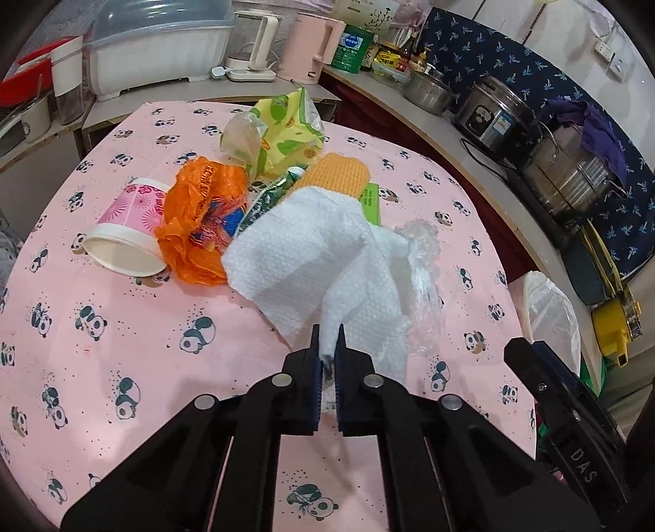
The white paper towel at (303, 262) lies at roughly 171 millimeters from the camera.
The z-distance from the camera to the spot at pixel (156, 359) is 146 millimeters.
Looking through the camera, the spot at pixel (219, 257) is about 193 millimeters away.
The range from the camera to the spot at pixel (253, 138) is 202 millimeters.
